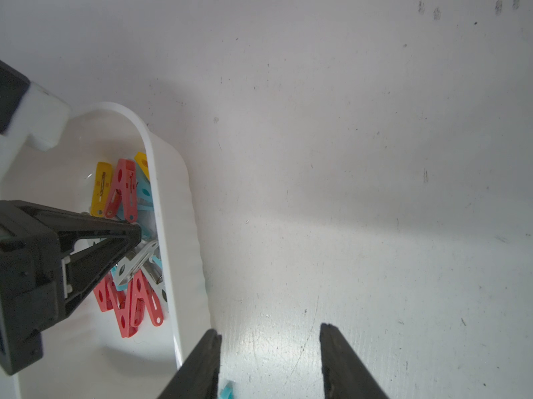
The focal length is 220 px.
[request] To tow the red clothespin near (x=123, y=180) toward the nearer side edge of the picture, do you pull it left?
a. no b. yes
[reply] b. yes
[request] Turning the image 90 degrees counterclockwise, in which half would the red clothespin near (x=123, y=180) land, top or bottom?
a. bottom b. top
[reply] a. bottom
[request] If you faced the camera, which of your ears, left or right, would be nearer to the white storage box near (x=92, y=363)?
a. left b. right
[reply] b. right
